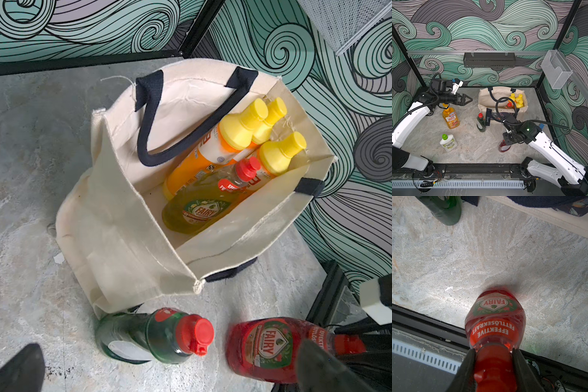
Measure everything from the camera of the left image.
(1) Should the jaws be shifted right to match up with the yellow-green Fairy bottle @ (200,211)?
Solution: Yes.
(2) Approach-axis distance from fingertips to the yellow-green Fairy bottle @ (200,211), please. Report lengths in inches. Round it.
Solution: Around 13 inches.
